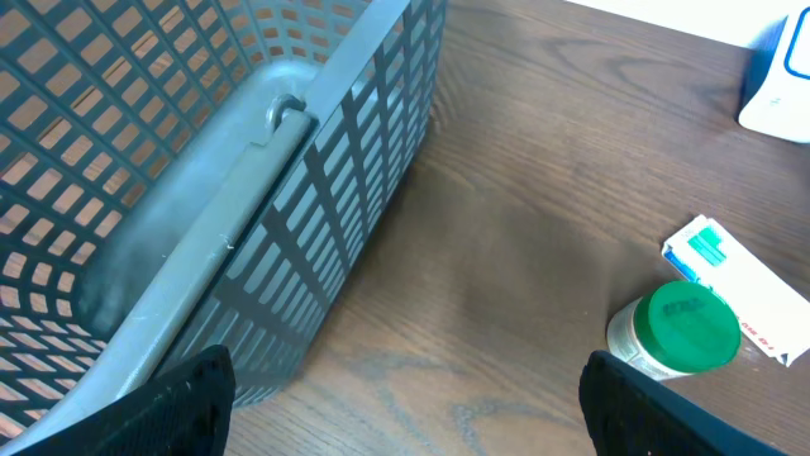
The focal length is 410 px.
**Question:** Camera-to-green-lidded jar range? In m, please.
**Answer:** 0.30

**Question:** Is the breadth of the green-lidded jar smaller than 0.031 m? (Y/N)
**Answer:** N

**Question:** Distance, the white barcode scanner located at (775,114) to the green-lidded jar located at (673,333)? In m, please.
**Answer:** 0.32

